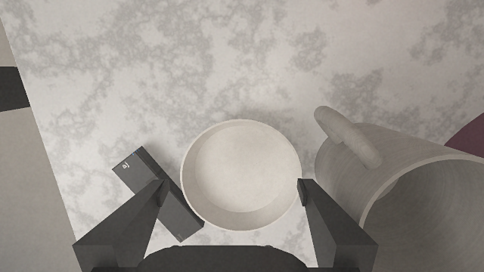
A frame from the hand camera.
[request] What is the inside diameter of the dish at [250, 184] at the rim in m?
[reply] 0.091m
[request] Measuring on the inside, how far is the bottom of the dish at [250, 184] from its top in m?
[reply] 0.017m
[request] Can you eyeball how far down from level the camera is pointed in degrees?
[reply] 76°
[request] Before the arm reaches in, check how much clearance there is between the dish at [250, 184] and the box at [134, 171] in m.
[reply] 0.006m
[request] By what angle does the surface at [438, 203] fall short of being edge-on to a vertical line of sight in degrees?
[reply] 3°
